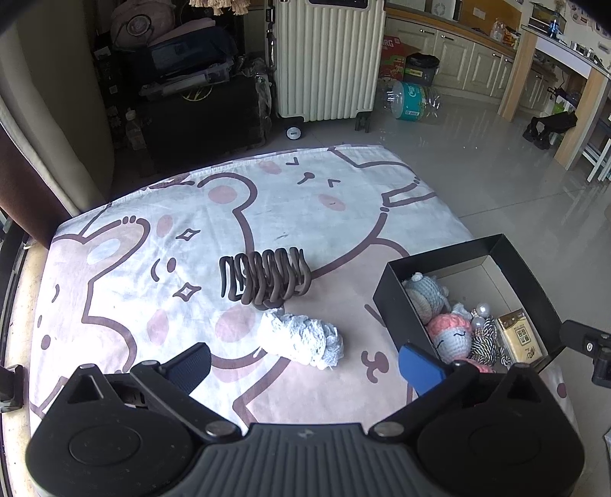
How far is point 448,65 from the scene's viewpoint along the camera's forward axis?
1.22 m

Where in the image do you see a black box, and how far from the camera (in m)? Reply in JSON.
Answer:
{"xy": [397, 301], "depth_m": 0.276}

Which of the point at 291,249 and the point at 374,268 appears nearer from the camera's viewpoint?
the point at 291,249

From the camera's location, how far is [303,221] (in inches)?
15.92

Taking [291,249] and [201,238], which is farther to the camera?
[201,238]

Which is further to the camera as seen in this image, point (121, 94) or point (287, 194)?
point (121, 94)

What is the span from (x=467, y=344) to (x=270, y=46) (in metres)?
0.93

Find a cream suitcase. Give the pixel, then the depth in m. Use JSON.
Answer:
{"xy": [328, 57], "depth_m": 0.679}

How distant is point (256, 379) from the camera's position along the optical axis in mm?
275

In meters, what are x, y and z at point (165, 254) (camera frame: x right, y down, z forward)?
(-0.195, -0.035, 0.366)

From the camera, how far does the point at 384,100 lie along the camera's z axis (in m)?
1.01

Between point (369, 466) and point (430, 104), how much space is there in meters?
1.29

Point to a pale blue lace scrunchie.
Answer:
(301, 340)

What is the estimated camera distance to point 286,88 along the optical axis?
0.74 metres

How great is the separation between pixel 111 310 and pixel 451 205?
82.6cm

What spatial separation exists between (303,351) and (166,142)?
723 millimetres

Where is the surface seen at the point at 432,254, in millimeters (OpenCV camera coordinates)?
(143, -28, 295)

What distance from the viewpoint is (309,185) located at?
456 mm

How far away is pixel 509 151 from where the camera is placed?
1.02 meters

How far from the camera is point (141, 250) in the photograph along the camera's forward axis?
1.218 feet
